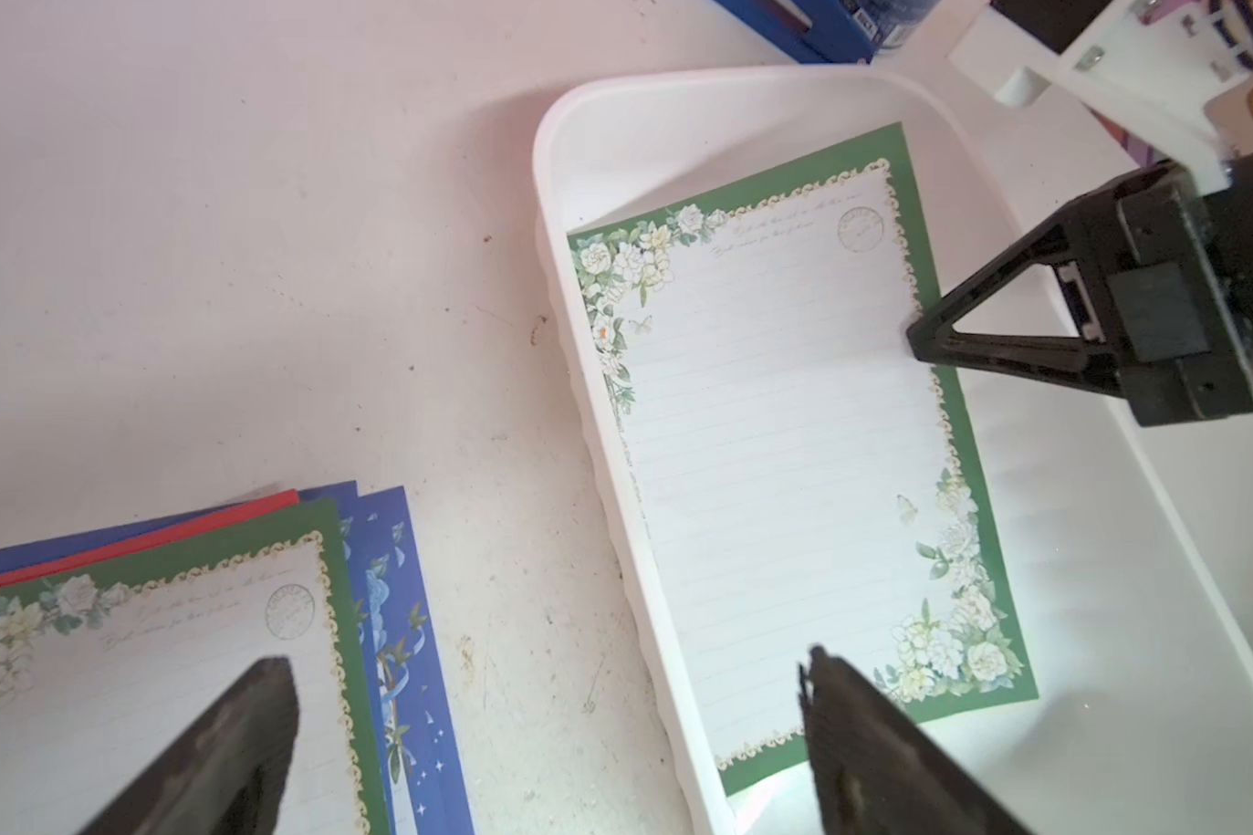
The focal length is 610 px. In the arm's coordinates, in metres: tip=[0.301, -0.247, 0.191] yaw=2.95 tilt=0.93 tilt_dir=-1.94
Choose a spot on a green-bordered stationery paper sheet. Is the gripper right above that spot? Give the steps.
Green-bordered stationery paper sheet: at (799, 442)
Going straight down, the gripper lands at: (447, 670)
Error right in the image: about 0.174 m
Error up in the image: about 0.099 m
Image right, in the arm's axes = (cos(yaw), sin(yaw)) = (cos(2.95), sin(2.95)) = (-0.982, 0.190)
Image up, in the arm's axes = (-sin(yaw), cos(yaw)) = (-0.190, -0.982)
Move = error right * image right + error up * image up = 0.174 * (-0.982, 0.190) + 0.099 * (-0.190, -0.982) = (-0.190, -0.064) m
Target = tip + move = (0.301, -0.247) + (-0.190, -0.064) = (0.111, -0.311) m
Distance to move = sqrt((-0.190)^2 + (-0.064)^2) = 0.200 m
Lined up (within 0.02 m)? 0.200 >= 0.02, so no
